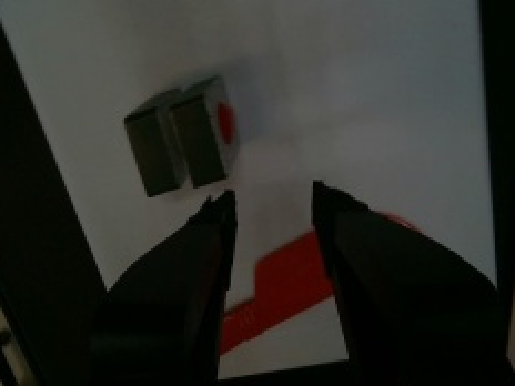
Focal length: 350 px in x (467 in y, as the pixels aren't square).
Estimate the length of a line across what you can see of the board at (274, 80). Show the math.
Actual size ≈ 26.9 cm
Edges: (34, 98), (481, 66)
Apparent size = √((481 - 34)² + (98 - 66)²) = 448 px
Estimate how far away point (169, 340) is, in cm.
7.0
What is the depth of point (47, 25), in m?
0.210
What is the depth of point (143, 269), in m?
0.086
